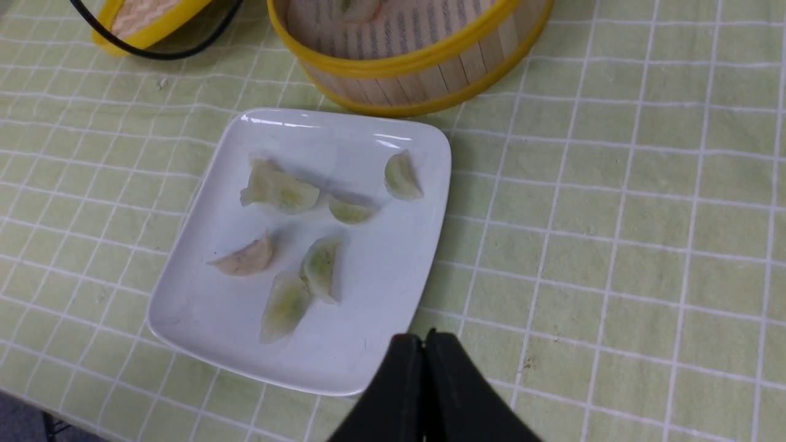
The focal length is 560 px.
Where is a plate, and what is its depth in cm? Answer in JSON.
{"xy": [203, 301], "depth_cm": 48.6}
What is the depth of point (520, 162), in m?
0.444
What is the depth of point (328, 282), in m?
0.446
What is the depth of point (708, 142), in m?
0.403
